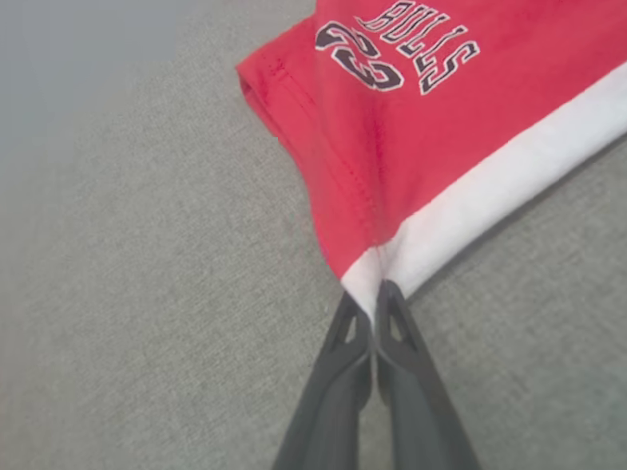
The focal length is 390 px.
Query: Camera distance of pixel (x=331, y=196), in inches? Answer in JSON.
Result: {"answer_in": 4.6}
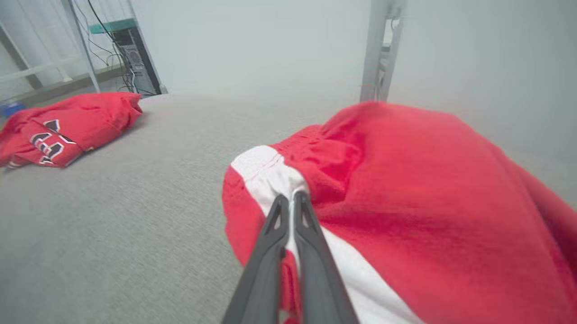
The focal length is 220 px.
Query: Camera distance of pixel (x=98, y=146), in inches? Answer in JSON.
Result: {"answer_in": 12.6}
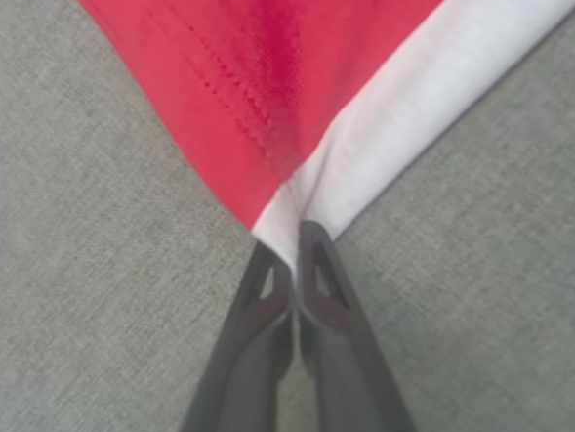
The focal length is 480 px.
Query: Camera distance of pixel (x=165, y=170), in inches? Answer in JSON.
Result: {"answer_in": 4.7}
